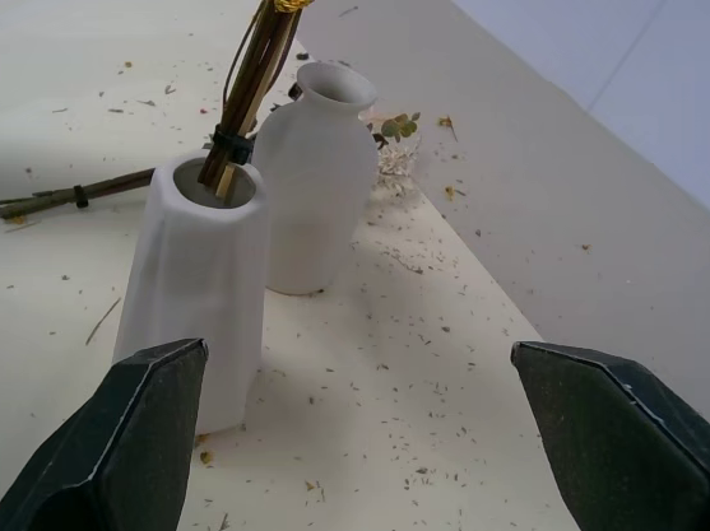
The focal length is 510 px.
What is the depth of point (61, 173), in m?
0.373
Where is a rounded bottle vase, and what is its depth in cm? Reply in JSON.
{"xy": [312, 178], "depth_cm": 28.1}
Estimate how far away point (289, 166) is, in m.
0.281
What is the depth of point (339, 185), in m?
0.287
